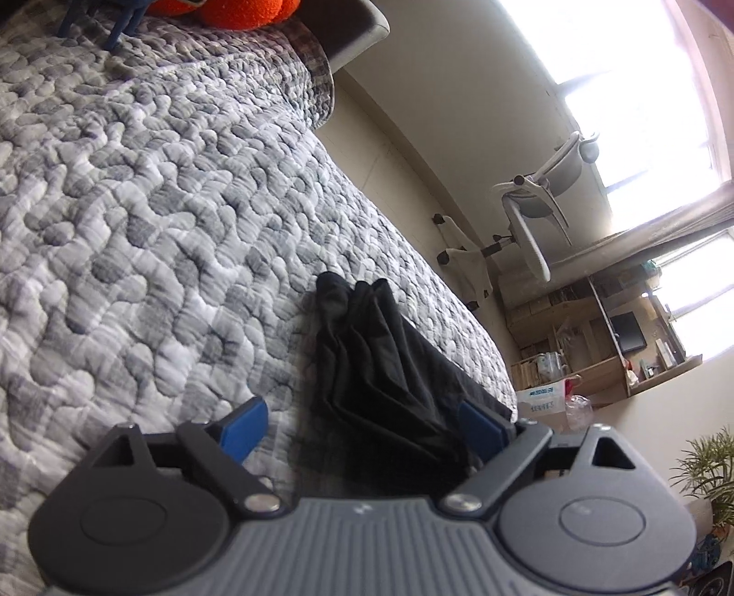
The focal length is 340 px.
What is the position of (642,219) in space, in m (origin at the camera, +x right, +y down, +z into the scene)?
(2.106, -0.778, 1.846)

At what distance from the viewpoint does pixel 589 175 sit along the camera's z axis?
1.74m

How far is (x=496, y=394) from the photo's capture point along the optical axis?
42.4cm

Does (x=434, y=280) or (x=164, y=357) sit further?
(x=434, y=280)

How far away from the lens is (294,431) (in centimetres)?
17.1

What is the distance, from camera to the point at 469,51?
1416mm

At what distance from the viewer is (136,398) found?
0.11 m

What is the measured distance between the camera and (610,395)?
168.0 cm

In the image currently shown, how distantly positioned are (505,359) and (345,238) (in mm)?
2003

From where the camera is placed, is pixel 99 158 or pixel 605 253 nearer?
pixel 99 158

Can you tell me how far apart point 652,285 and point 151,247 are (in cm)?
291.2

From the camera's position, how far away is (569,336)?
82.51 inches

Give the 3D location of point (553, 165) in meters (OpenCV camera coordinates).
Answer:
(0.934, -0.772, 1.358)

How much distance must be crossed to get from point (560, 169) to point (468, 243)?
2.240 ft

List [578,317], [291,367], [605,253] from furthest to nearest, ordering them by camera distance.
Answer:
1. [578,317]
2. [605,253]
3. [291,367]

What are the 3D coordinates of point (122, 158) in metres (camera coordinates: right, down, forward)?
(-0.128, -0.088, 0.134)

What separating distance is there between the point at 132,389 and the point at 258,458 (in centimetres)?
6.7

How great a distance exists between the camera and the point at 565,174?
1.52 meters

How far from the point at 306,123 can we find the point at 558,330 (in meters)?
2.23

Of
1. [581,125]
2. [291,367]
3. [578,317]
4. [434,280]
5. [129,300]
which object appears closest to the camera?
[129,300]

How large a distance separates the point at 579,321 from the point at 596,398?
647mm

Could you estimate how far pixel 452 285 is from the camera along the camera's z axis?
1.69 m

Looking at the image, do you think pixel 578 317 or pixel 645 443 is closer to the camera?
pixel 645 443
